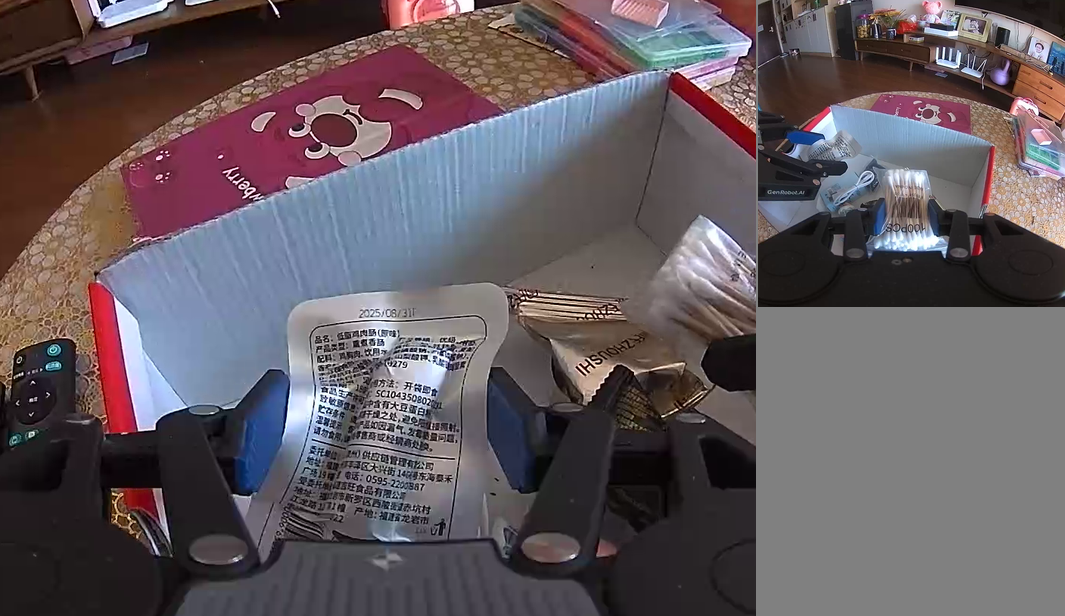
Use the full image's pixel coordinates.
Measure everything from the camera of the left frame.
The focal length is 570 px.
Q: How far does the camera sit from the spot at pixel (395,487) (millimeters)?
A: Maybe 144 mm.
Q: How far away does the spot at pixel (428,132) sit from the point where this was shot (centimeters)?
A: Roughly 36.5 cm.
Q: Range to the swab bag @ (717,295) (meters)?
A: 0.151 m from the camera.
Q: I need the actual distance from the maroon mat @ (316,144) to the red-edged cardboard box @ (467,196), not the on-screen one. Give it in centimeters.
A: About 16.2 cm, straight-line.
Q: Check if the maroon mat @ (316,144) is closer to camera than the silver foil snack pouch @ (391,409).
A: no
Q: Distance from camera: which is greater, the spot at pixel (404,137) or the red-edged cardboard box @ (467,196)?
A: The spot at pixel (404,137) is the farther one.
